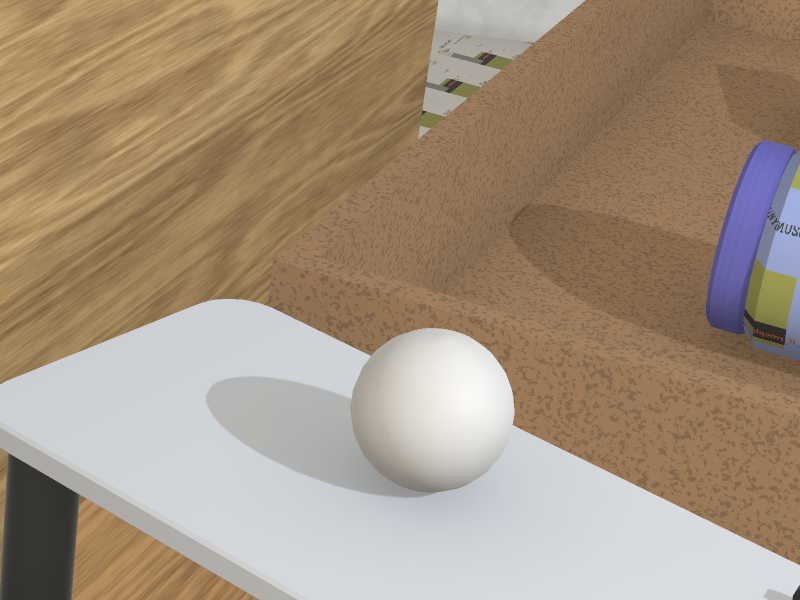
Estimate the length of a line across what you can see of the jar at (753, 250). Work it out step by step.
Real span: about 7.4 cm
Edge pixels: (753, 149), (753, 344)
Span in pixels = 344 - 149 = 195 px
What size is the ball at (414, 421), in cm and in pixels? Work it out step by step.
Real span: about 4.2 cm
Edge pixels: (364, 455), (499, 365)
Span in pixels = sqrt((499 - 364)^2 + (455 - 365)^2) = 162 px
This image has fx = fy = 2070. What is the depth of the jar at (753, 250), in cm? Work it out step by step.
Depth = focal length * real span / span in pixels = 2070 * 7.4 / 195 = 78.6 cm
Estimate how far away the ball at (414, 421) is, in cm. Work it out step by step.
Depth = focal length * real span / span in pixels = 2070 * 4.2 / 162 = 53.7 cm
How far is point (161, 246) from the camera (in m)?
1.086
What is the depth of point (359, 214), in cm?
69.3
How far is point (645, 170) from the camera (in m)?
0.962
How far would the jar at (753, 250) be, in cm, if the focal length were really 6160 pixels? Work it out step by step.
Depth = focal length * real span / span in pixels = 6160 * 7.4 / 195 = 233.8 cm
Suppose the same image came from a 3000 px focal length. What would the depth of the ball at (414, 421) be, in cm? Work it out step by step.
Depth = focal length * real span / span in pixels = 3000 * 4.2 / 162 = 77.8 cm
